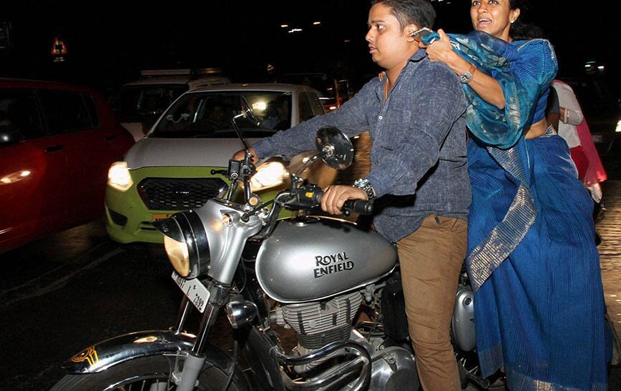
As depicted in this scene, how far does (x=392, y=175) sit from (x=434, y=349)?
0.91 m

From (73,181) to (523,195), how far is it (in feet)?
17.1

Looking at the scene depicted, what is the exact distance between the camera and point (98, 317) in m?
4.90

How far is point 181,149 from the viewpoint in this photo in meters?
6.05

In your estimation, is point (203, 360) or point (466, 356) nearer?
point (203, 360)

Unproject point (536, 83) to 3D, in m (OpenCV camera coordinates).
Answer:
(0.98, -0.49, 2.66)

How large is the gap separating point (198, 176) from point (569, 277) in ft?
12.1

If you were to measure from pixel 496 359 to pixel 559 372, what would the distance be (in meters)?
0.29

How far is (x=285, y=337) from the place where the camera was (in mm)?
4309

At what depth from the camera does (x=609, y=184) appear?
10135mm

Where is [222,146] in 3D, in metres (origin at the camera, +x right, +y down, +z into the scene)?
(-0.86, -0.48, 6.07)

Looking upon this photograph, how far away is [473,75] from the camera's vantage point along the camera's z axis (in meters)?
2.53

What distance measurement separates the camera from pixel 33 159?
6.09m

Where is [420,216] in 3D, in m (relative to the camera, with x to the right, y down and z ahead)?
(0.48, 0.09, 2.72)

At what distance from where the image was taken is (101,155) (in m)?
7.20

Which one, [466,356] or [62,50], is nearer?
[466,356]

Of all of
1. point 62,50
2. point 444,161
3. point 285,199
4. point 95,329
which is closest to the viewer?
point 285,199

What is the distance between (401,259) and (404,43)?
941 millimetres

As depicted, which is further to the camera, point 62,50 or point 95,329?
point 62,50

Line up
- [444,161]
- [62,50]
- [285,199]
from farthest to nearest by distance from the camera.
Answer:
[62,50], [444,161], [285,199]

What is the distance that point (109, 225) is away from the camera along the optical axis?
606 centimetres

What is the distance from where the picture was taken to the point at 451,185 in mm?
2725

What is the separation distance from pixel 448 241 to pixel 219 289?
104cm
